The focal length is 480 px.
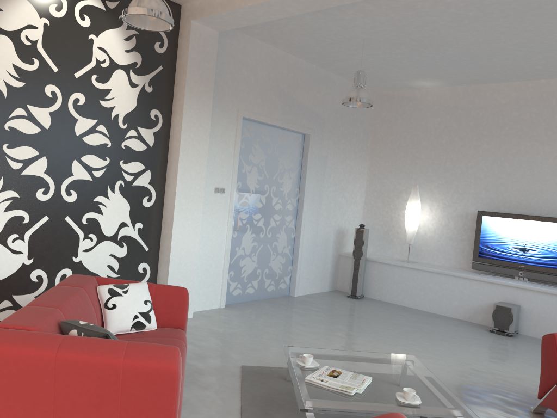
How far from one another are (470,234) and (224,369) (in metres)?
4.86

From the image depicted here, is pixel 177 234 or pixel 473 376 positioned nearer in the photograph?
pixel 473 376

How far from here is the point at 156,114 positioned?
5.23 meters

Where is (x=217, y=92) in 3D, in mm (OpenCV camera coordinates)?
(-735, -1415, 5849)

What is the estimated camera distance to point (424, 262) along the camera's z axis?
7877 mm

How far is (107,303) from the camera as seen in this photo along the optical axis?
354 centimetres

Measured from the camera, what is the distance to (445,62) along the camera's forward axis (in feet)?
21.2

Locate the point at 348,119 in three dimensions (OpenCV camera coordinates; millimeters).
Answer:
(1175, -1492, 8045)

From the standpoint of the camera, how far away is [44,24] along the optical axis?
14.0 feet

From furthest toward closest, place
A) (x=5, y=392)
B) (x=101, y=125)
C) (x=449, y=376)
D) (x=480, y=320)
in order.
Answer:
(x=480, y=320) → (x=101, y=125) → (x=449, y=376) → (x=5, y=392)

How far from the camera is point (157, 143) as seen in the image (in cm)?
527

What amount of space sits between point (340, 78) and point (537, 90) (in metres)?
2.87

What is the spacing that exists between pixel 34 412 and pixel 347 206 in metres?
6.49

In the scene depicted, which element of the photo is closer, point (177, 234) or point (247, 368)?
point (247, 368)

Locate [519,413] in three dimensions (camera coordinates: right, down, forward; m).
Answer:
(1.87, 1.59, 3.75)

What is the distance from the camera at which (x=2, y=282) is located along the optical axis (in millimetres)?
4207

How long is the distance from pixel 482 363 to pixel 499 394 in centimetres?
86

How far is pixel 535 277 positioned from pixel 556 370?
3442 mm

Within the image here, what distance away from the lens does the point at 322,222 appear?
25.4 feet

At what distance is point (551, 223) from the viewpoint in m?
6.48

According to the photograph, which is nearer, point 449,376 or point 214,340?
point 449,376

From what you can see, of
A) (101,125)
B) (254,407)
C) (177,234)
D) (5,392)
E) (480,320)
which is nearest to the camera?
(5,392)

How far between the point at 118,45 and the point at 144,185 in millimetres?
1437
